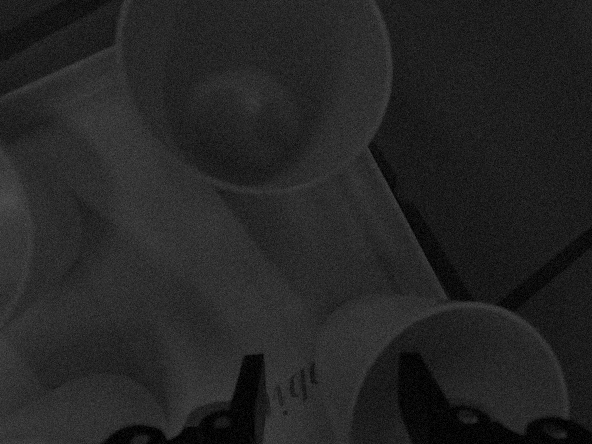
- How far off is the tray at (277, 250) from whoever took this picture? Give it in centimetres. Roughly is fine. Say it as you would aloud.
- Twenty-one centimetres
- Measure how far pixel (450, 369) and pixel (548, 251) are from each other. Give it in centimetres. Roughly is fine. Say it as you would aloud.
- Ten centimetres
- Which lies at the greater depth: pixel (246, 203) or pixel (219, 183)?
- Pixel (246, 203)
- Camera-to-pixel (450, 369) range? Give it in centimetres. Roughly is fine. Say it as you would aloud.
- Twenty centimetres
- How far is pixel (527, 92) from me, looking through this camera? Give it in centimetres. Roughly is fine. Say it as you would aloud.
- Twenty-four centimetres
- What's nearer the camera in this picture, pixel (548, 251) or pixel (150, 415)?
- Pixel (150, 415)
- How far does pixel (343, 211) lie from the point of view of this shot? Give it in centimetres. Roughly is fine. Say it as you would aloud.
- Twenty-one centimetres
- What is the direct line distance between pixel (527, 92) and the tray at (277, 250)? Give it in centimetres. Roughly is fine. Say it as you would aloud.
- Sixteen centimetres
